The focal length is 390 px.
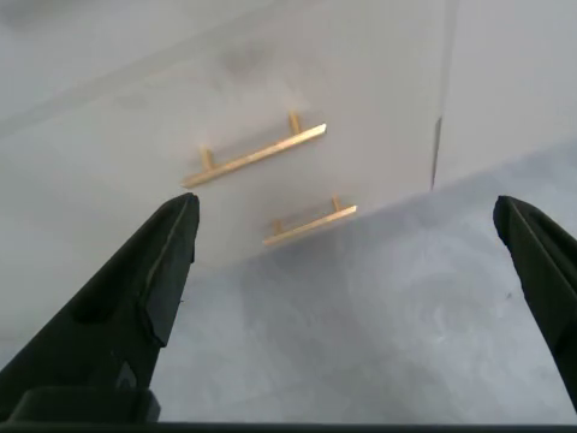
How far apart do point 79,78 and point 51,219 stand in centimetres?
20.0

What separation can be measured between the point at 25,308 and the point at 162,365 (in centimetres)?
30.1

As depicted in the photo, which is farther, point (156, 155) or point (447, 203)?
point (447, 203)

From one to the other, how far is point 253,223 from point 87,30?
1.201ft

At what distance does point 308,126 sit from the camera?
0.433 metres

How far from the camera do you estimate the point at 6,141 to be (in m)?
0.332

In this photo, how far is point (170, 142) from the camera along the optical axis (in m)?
0.391

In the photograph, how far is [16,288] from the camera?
0.564 m

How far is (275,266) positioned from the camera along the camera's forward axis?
32.65 inches

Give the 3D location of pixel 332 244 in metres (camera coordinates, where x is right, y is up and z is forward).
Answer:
(0.091, -0.058, 0.803)

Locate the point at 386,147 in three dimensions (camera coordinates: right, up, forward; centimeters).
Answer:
(13.2, 9.3, 52.0)

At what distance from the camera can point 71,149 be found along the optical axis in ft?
1.186

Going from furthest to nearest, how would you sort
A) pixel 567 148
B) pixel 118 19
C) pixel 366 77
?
pixel 567 148 > pixel 366 77 > pixel 118 19

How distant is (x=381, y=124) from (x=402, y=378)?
48.7 centimetres

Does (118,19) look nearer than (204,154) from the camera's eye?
Yes

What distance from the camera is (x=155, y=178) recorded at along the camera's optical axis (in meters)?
0.433

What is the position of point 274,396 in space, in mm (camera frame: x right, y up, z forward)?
(-25, -349, 766)

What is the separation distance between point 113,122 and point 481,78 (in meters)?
0.403

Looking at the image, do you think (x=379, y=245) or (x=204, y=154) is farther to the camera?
(x=379, y=245)

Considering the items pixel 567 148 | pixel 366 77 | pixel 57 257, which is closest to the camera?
pixel 366 77

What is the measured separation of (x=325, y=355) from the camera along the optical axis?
2.492ft

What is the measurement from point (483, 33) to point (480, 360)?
0.555 metres

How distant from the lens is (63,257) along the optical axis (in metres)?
0.522
